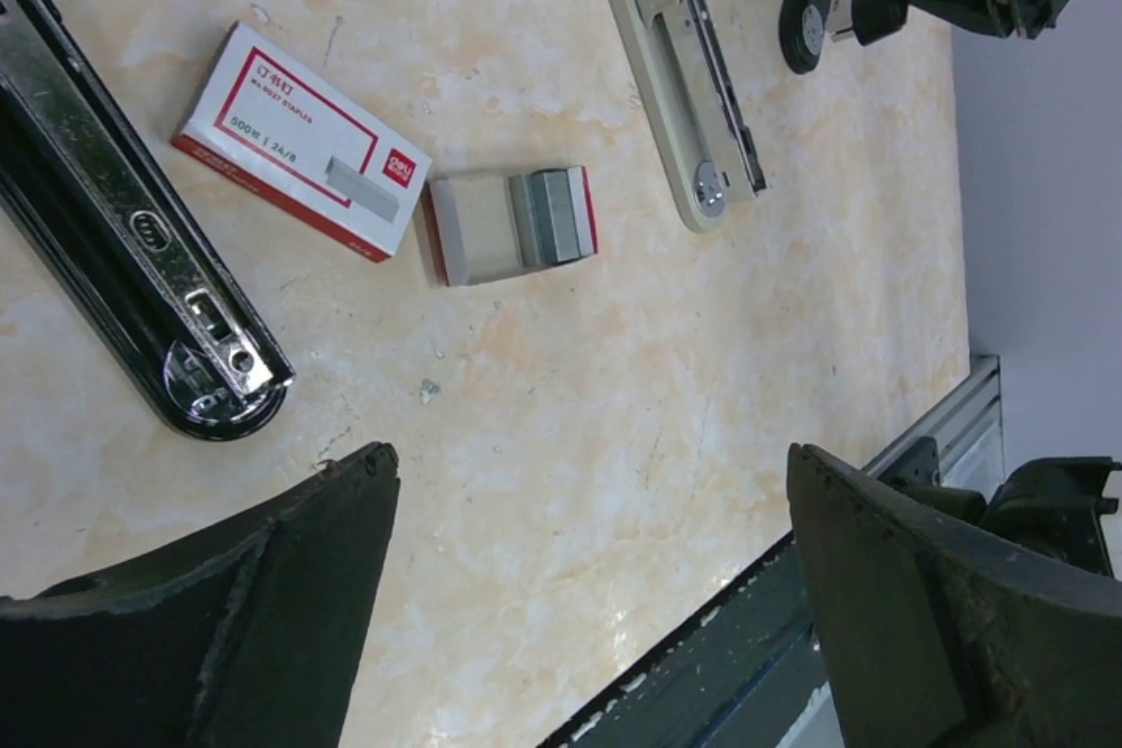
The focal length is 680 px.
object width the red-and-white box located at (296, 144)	1.6 inches
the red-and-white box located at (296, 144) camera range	7.8 inches
